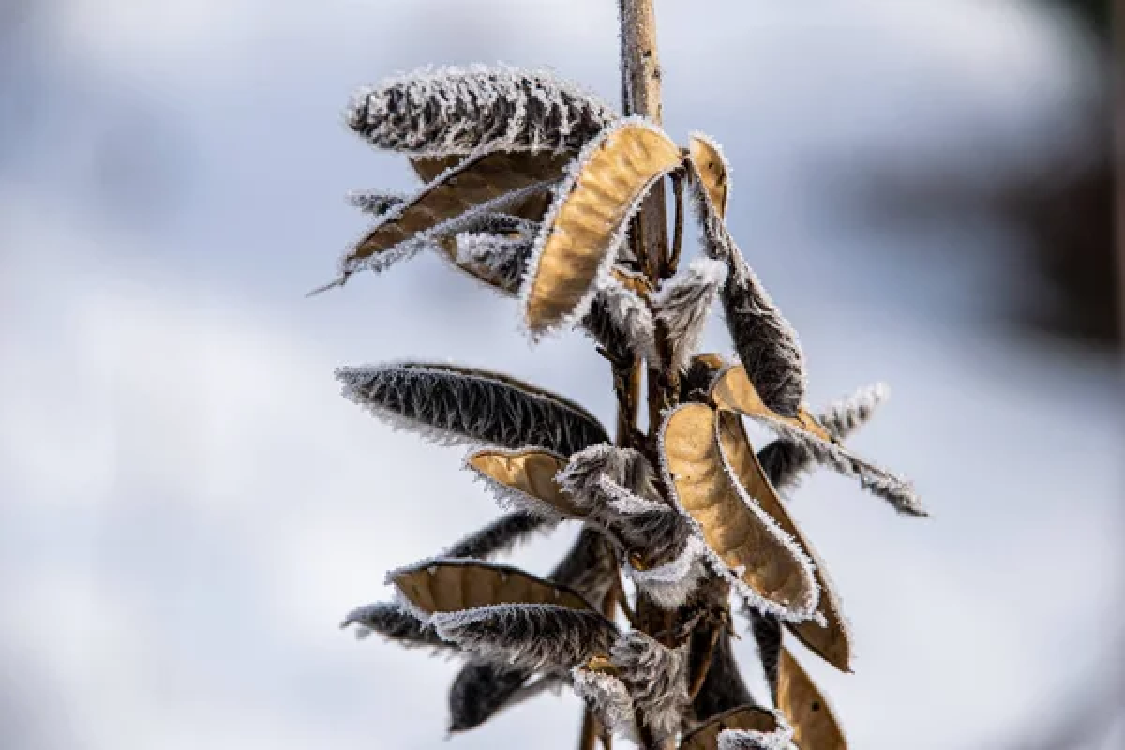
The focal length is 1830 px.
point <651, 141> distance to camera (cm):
24.4
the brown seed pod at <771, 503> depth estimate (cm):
25.3
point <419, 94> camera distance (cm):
23.5
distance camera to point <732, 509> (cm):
24.3
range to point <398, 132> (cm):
23.5
